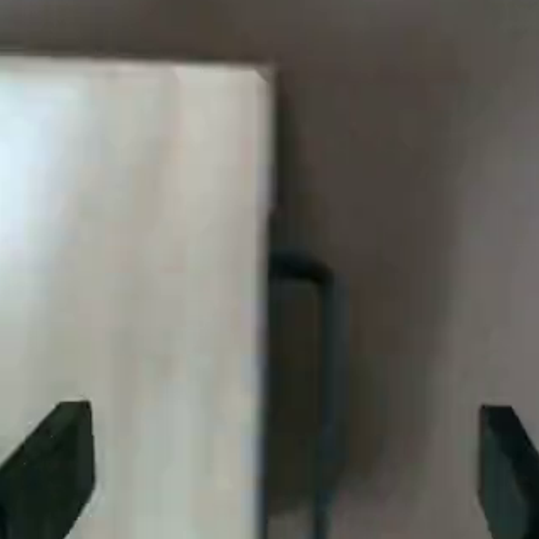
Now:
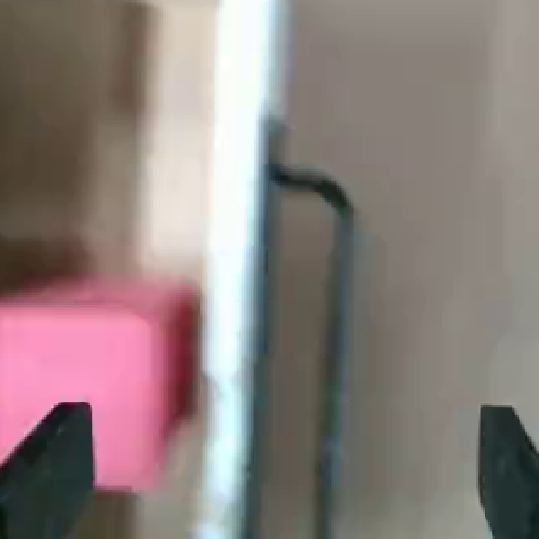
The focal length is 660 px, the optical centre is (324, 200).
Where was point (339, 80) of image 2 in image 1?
[446, 118]
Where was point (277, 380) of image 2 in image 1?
[383, 369]
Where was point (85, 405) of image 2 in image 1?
on the gripper
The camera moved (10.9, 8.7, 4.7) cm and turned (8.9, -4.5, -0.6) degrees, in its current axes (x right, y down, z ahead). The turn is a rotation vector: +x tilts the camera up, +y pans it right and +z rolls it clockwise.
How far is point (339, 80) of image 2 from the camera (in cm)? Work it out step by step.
Match in image 1: (446, 118)
Lens distortion: small
With the camera's turn undone = (446, 118) rotated by (-8.9, 4.5, 0.6) degrees = (500, 222)
Disparity in x = 500 - 339 = 161 px
Pixels from centre = 500 - 324 = 176 px
Depth = (focal length · move right - pixels from centre · move ahead) / disparity = (660 · 10.9 - 176 · 4.7) / 161 = (7194 - 827.2) / 161 = 6366.8 / 161 = 39.5 cm
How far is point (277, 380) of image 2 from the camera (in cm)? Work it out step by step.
Match in image 1: (383, 369)
Lens distortion: small
With the camera's turn undone = (383, 369) rotated by (-8.9, 4.5, 0.6) degrees = (438, 487)
Disparity in x = 438 - 277 = 161 px
Pixels from centre = 438 - 324 = 114 px
Depth = (focal length · move right - pixels from centre · move ahead) / disparity = (660 · 10.9 - 114 · 4.7) / 161 = (7194 - 535.8) / 161 = 6658.2 / 161 = 41.4 cm
